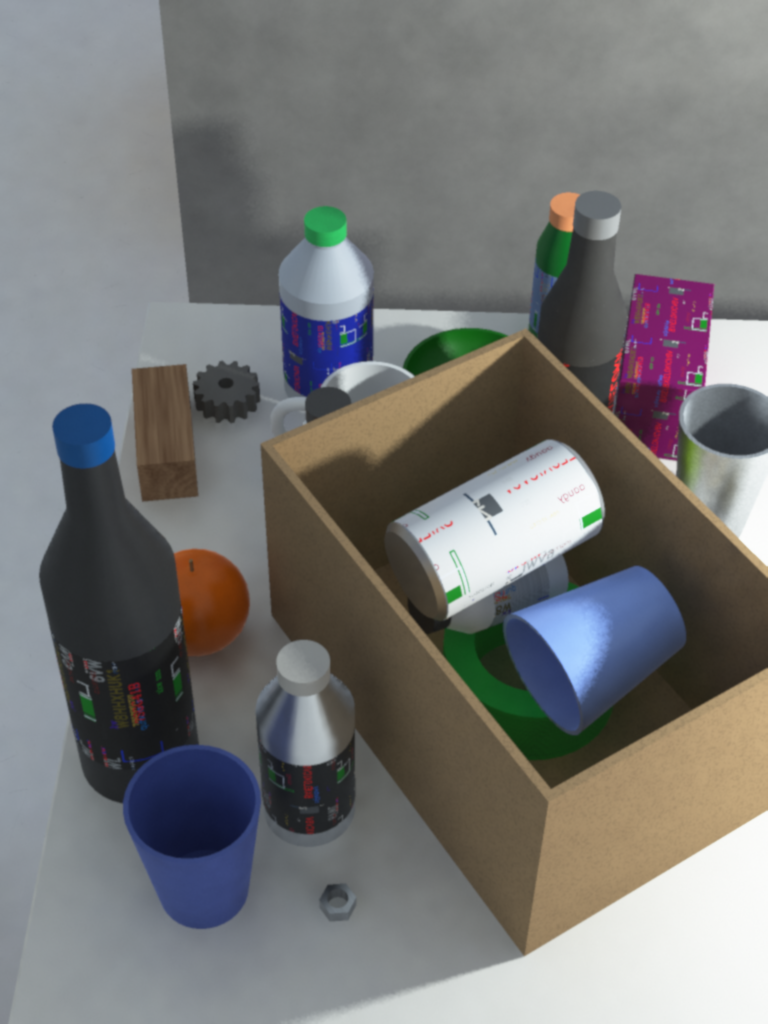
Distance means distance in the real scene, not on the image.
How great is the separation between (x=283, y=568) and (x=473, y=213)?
617 mm

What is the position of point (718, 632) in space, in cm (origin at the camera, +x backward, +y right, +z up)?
(-102.7, 20.6, -7.4)

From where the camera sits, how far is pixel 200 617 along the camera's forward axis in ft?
3.541

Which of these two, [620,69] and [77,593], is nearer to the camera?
[77,593]

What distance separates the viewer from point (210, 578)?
3.565 feet

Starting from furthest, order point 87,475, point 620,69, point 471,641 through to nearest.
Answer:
1. point 620,69
2. point 471,641
3. point 87,475

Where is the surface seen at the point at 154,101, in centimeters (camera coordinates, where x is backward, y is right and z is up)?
(-316.0, -43.5, 77.8)

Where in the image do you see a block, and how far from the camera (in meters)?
[164,433], 1.210 meters

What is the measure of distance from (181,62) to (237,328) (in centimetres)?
28.9

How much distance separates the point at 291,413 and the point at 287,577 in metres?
0.230

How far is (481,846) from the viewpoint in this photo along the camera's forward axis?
3.179 feet

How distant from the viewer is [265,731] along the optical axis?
3.136 ft

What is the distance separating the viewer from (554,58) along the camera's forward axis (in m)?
1.459

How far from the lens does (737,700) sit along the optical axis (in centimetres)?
90.4

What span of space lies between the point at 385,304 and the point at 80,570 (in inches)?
32.80

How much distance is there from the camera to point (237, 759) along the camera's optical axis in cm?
95.6

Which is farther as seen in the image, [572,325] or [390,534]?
[572,325]

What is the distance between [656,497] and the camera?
1.026m

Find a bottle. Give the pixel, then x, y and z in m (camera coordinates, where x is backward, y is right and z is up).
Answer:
(306, 748), at (-0.949, -0.044, -0.135)
